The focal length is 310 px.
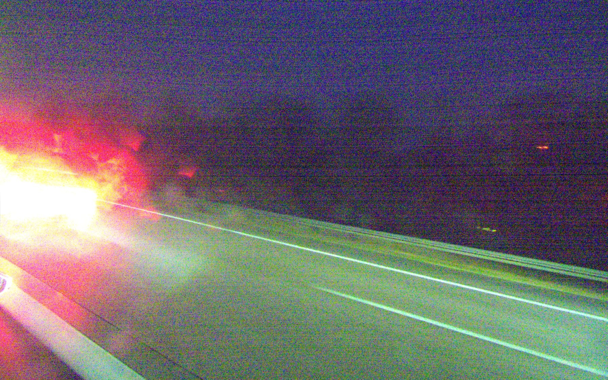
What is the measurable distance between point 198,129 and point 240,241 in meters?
22.8

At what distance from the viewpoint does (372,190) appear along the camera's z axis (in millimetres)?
18585

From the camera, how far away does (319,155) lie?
2552 centimetres

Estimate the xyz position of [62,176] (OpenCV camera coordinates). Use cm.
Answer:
(-490, -43, 630)

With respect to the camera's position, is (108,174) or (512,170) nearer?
(512,170)

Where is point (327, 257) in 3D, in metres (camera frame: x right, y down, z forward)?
(0.67, 1.73, 9.46)

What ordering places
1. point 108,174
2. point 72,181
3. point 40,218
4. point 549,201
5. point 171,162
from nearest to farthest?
point 40,218 < point 72,181 < point 549,201 < point 171,162 < point 108,174

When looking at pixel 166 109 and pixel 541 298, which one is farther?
pixel 166 109

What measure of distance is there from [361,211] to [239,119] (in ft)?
42.3

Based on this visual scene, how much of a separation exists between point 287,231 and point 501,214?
38.1ft

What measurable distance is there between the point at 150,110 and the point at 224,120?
812 centimetres

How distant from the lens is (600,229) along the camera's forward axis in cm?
1436

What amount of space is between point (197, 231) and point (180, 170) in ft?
65.1

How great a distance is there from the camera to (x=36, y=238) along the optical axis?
6188 mm

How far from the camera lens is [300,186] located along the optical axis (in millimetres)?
21817

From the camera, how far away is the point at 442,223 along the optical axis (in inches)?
676

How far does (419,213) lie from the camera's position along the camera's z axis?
69.1ft

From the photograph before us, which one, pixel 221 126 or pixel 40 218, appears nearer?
pixel 40 218

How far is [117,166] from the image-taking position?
113 ft

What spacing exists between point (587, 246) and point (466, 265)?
9613 mm

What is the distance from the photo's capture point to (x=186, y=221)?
13374 millimetres

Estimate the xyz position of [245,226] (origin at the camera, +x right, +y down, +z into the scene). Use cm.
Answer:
(-295, 131, 1538)

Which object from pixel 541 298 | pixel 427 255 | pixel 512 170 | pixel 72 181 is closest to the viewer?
pixel 72 181
